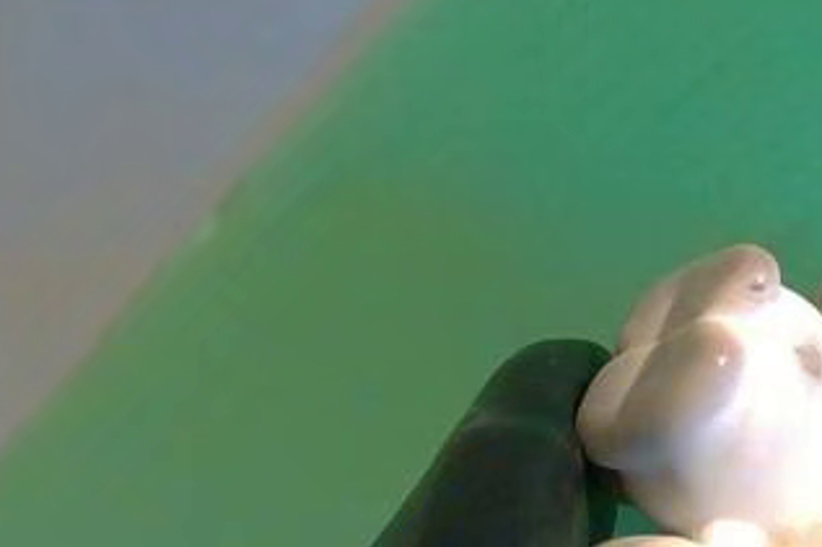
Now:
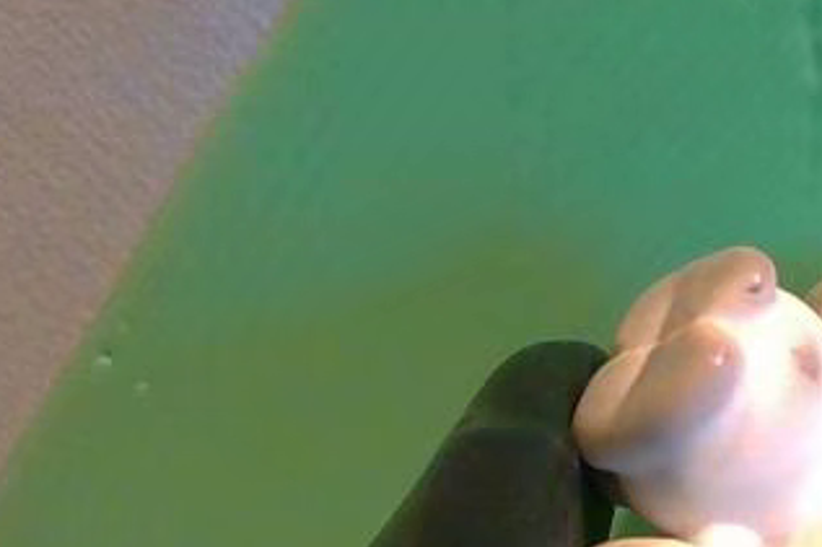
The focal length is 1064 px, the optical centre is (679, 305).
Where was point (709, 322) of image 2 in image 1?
moved
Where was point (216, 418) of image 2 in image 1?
[702, 15]
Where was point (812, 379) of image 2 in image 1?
moved
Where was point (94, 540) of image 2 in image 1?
[487, 159]
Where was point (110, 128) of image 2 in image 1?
out of view
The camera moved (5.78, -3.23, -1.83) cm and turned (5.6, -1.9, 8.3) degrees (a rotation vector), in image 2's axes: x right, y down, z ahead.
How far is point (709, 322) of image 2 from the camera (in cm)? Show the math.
Same point in image 1: it moved, so can't triangulate
Depth ≈ 8.0 cm
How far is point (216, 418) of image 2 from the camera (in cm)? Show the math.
Same point in image 1: (702, 15)
Lens distortion: small
Without the rotation = (702, 15) rotated by (-5.6, 1.9, -8.3) degrees = (703, 121)
Disparity in x = 703 − 216 = 487 px
Pixels from centre = 703 − 679 = 24 px
Depth = (focal length × move right − pixels from centre × move ahead) ÷ disparity = (1064 × 5.78 − 24 × (-1.83)) ÷ 487 = (6149.92 − (-43.92)) ÷ 487 = 6193.84 ÷ 487 = 12.7 cm
